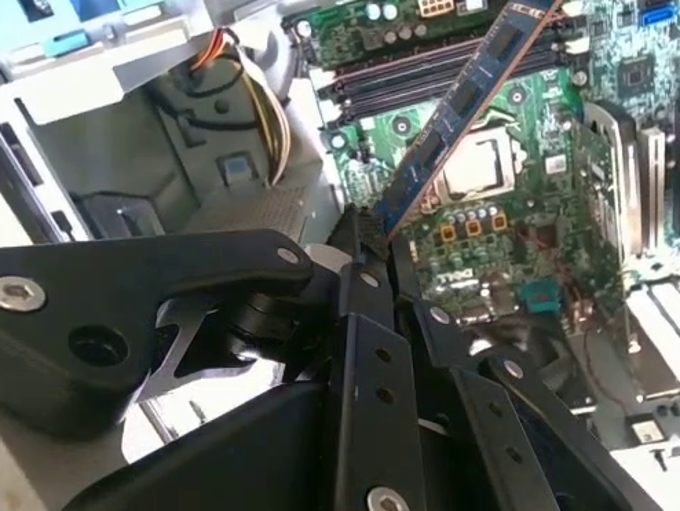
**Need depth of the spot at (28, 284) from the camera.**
7.1 cm

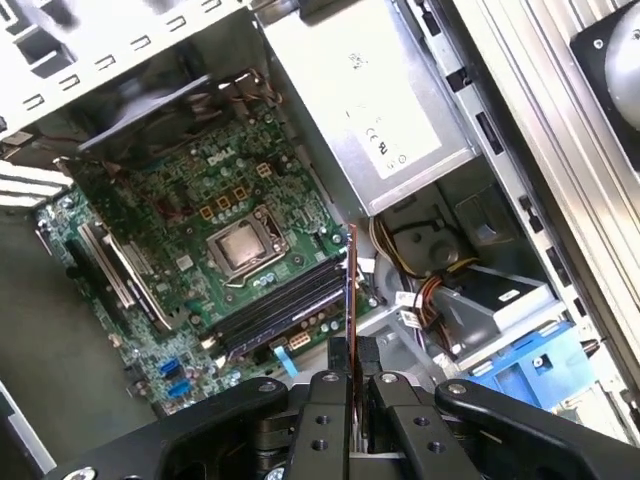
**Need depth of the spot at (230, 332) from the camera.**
37.9 cm

